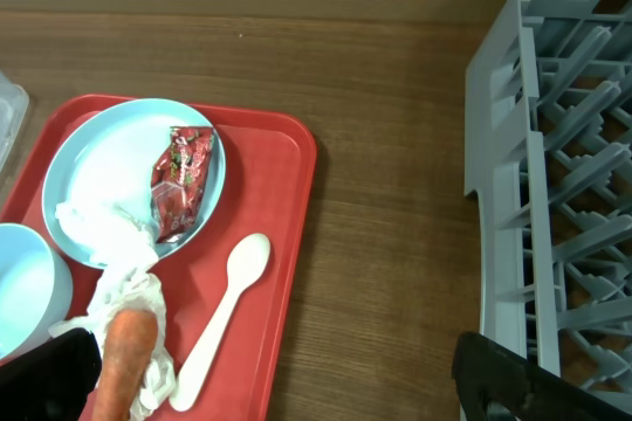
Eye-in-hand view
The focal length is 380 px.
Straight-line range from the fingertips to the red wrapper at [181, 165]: 29.3 cm.
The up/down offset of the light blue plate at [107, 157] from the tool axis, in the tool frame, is 4.4 cm down.
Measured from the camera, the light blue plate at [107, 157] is 39.9 cm away.
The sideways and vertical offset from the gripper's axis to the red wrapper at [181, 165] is 8.9 cm left and 4.1 cm down.
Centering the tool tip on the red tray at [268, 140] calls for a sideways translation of 0.7 cm left.
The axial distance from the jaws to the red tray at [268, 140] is 30.7 cm.
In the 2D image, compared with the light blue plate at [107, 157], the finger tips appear lower.
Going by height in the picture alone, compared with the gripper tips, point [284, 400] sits lower.
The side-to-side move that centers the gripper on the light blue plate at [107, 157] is 17.7 cm left.
